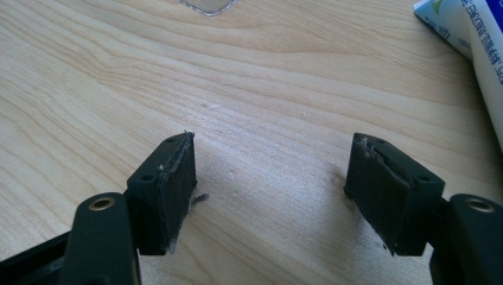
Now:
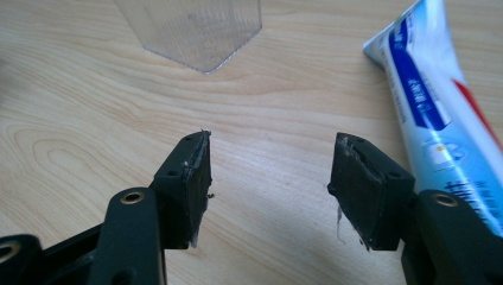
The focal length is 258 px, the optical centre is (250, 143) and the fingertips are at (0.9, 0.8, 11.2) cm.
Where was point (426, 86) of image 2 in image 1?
out of view
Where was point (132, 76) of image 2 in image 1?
[96, 5]
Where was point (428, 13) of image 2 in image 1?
out of view
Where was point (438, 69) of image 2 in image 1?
out of view
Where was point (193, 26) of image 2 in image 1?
out of view
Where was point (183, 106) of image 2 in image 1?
[175, 56]
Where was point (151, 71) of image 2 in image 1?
[126, 2]
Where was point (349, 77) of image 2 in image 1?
[400, 45]
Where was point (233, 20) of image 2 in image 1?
out of view
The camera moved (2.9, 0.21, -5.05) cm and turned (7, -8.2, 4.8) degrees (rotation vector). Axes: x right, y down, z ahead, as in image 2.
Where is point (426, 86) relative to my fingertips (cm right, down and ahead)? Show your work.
Same point in image 1: out of view, so can't triangulate
Depth by eye ≈ 12.7 cm
Right of the camera = (x - centre x) × depth / focal length = (426 - 250) × 12.7 / 258 = 8.7 cm
Down from the camera = (y - centre y) × depth / focal length = (86 - 143) × 12.7 / 258 = -2.8 cm
Offset = (right, down, depth) - fingertips = (8.7, -2.8, 12.7) - (0.9, 0.8, 11.2) = (7.8, -3.6, 1.5) cm
Would closing now pinch that exact spot? no
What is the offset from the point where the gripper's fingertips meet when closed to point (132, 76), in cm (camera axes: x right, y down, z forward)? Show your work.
Same point in image 1: (96, 5)
Lens distortion: small
Corrected for the turn = (96, 5) rotated by (-7, 8.2, -4.8) degrees = (140, 61)
Shift in y = 61 - 76 = -15 px
Pixels from centre = 61 - 143 = -82 px
Depth = (focal length × move down - pixels from centre × move ahead) / shift = (258 × 0.21 - (-82) × (-5.05)) / (-15) = (54.18 - 414.1) / (-15) = -359.92 / (-15) = 24.0 cm
Right of the camera = (x - centre x) × depth / focal length = (132 - 250) × 24.0 / 258 = -11.0 cm
Down from the camera = (y - centre y) × depth / focal length = (76 - 143) × 24.0 / 258 = -6.2 cm
Offset = (right, down, depth) - fingertips = (-11.0, -6.2, 24.0) - (0.9, 0.8, 11.2) = (-11.9, -7.0, 12.8) cm
Would closing now pinch that exact spot? no
